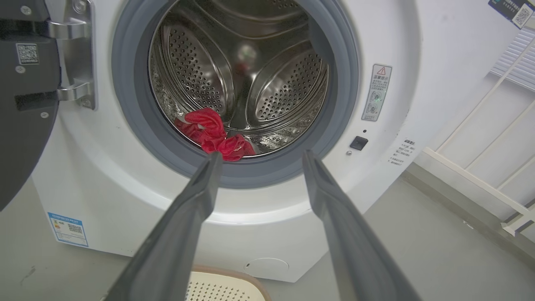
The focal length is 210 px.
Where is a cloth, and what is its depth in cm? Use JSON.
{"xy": [203, 128], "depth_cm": 46.3}
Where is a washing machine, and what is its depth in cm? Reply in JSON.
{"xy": [337, 77], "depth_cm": 28.6}
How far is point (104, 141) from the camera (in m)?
0.33
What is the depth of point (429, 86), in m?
0.27
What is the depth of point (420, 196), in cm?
132.7
